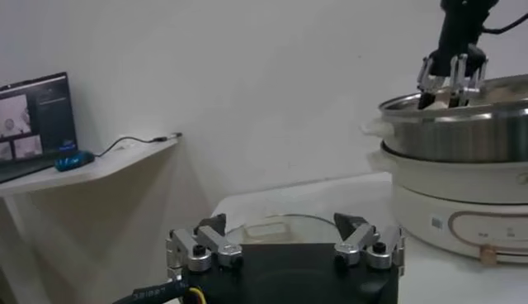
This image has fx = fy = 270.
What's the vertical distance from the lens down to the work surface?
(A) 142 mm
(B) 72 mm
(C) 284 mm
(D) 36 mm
C
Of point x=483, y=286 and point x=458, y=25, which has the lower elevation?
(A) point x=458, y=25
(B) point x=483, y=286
B
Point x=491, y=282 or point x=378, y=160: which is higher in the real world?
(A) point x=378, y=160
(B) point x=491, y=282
A
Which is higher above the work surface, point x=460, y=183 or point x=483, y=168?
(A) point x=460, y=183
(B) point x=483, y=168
B
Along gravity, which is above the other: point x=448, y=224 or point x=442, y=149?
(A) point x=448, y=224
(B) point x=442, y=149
B
